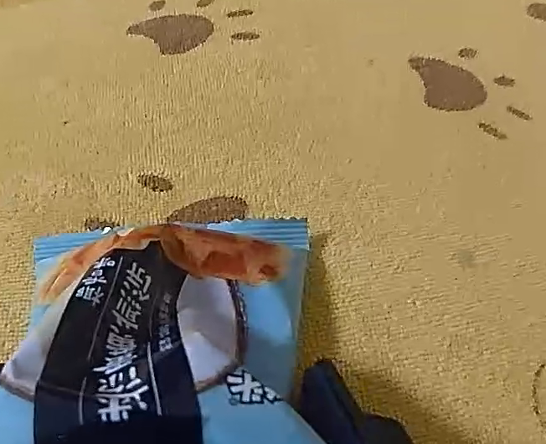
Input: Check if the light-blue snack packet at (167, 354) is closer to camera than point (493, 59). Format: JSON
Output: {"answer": true}
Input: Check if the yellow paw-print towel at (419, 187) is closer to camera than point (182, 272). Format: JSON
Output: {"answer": false}
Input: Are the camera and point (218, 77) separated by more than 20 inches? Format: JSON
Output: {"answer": false}
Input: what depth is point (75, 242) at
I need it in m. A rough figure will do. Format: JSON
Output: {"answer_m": 0.14}
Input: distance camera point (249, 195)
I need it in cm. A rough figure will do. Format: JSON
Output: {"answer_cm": 17}
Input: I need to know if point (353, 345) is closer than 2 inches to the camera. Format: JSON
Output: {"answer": false}
